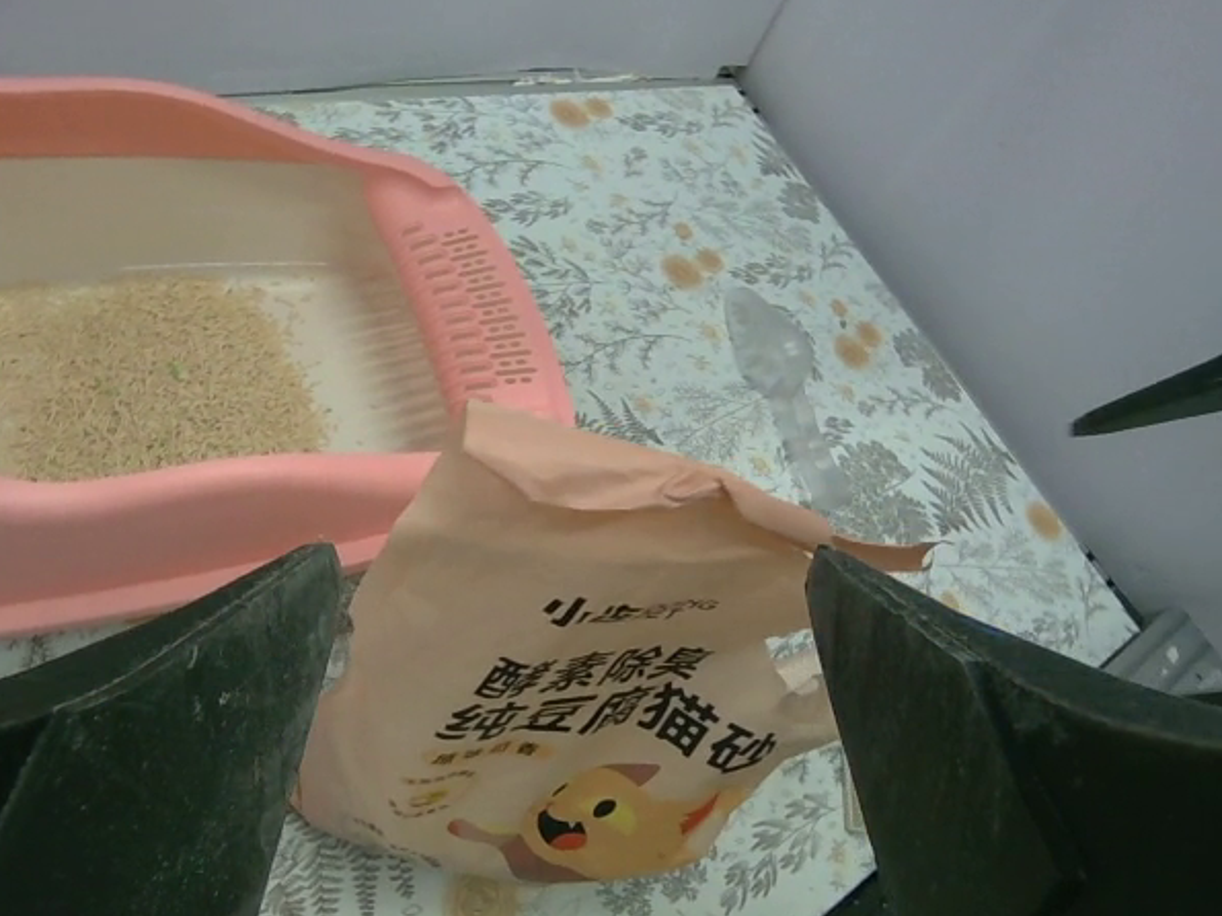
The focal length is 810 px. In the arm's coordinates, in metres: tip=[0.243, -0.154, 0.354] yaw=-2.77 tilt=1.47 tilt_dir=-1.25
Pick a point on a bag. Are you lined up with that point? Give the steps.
Bag: at (559, 705)
Spot straight below the gripper: (370, 788)
Error right in the image ≈ 0.053 m
Error up in the image ≈ 0.021 m
Image right, in the arm's axes = (cos(yaw), sin(yaw)) = (cos(-2.77), sin(-2.77)) = (-0.932, -0.363)
Image up, in the arm's axes = (-sin(yaw), cos(yaw)) = (0.363, -0.932)
Move = error right × image right + error up × image up = 0.053 × (-0.932, -0.363) + 0.021 × (0.363, -0.932) = (-0.042, -0.039) m
Goal = tip + move = (0.243, -0.154) + (-0.042, -0.039) = (0.201, -0.193) m
Distance to move = √((-0.042)² + (-0.039)²) = 0.057 m
Lined up (within 0.02 m)? 0.057 ≥ 0.02, so no
